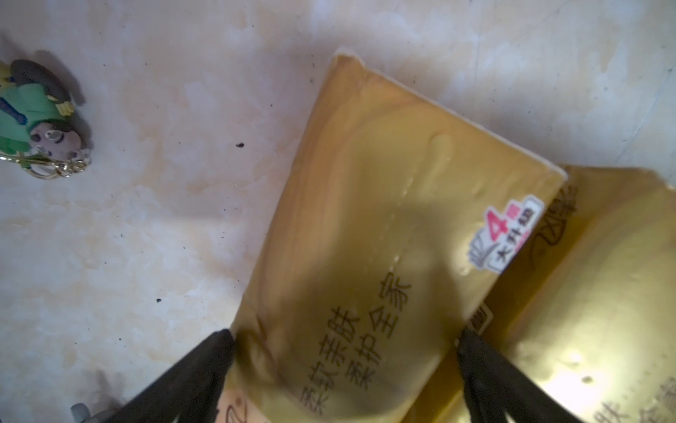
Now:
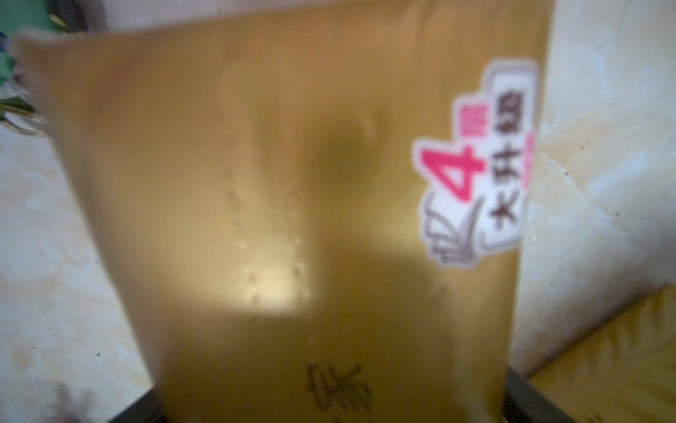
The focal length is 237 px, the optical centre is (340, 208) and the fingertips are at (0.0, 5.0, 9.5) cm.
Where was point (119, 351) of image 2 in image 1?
[134, 332]
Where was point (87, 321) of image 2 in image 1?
[107, 311]
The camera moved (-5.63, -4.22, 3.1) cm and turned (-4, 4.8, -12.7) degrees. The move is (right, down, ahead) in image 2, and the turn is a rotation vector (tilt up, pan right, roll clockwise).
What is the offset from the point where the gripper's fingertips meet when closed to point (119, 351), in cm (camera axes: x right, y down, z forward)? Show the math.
Same point in image 1: (134, 332)
Lens distortion: small
Without the rotation = (134, 332) rotated by (4, -4.8, 12.7) degrees = (81, 269)
Parallax in y = 269 - 351 = -82 px
Pixels from centre = 269 - 208 = 61 px
Depth = (focal length * move down - pixels from centre * move ahead) / parallax = (237 * (-4.22) - 61 * 3.1) / (-82) = (-1000.14 - 189.1) / (-82) = -1189.24 / (-82) = 14.5 cm
Right of the camera: about -13.6 cm
Down from the camera: about 8.2 cm
From the fingertips = (right, down, depth) - fingertips = (-13.6, 8.2, 14.5) - (0.0, 5.0, 9.5) = (-13.6, 3.2, 5.0) cm
Between the fingers? no
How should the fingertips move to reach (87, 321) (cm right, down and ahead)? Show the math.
Same point in image 1: (107, 311)
Lens distortion: small
Without the rotation = (107, 311) rotated by (4, -4.8, 12.7) degrees = (53, 242)
Parallax in y = 242 - 321 = -79 px
Pixels from centre = 242 - 208 = 34 px
Depth = (focal length * move down - pixels from centre * move ahead) / parallax = (237 * (-4.22) - 34 * 3.1) / (-79) = (-1000.14 - 105.4) / (-79) = -1105.54 / (-79) = 14.0 cm
Right of the camera: about -15.0 cm
Down from the camera: about 6.2 cm
From the fingertips = (right, down, depth) - fingertips = (-15.0, 6.2, 14.0) - (0.0, 5.0, 9.5) = (-15.0, 1.2, 4.5) cm
Between the fingers? no
